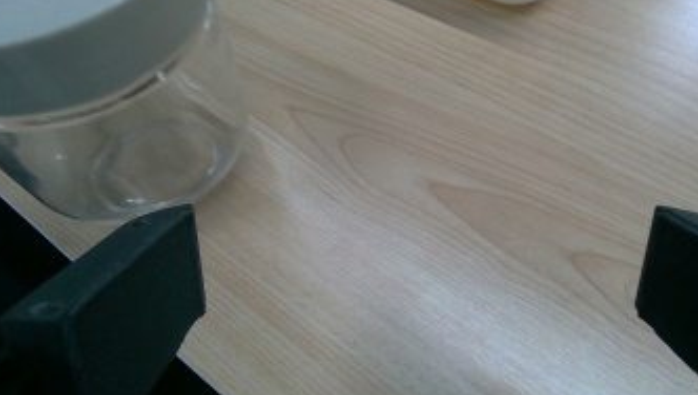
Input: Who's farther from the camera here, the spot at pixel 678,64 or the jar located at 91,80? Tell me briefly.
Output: The spot at pixel 678,64.
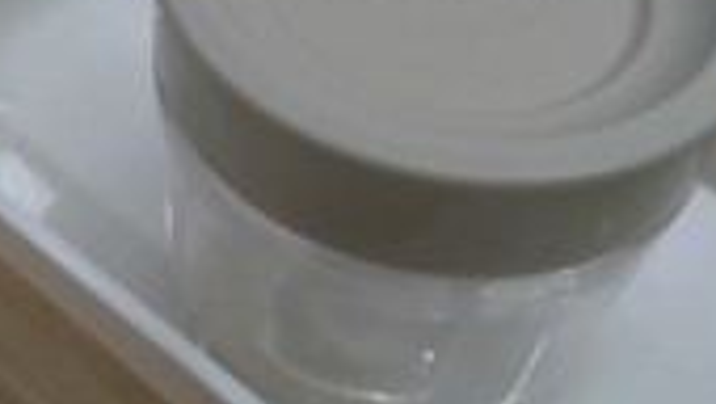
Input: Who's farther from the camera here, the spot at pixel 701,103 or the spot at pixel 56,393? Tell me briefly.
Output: The spot at pixel 56,393.
